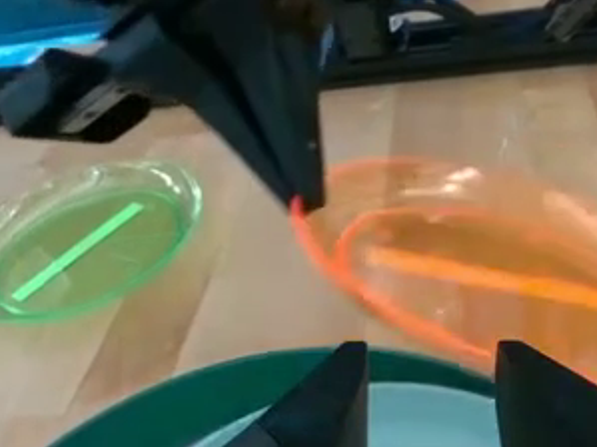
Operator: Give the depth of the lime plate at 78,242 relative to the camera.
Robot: The depth is 43.5 cm.
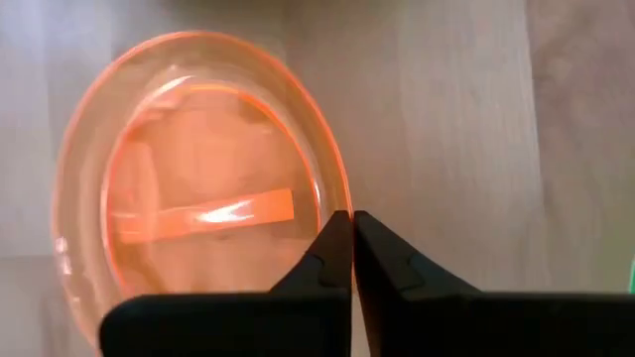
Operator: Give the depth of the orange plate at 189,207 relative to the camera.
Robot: The depth is 13.7 cm.
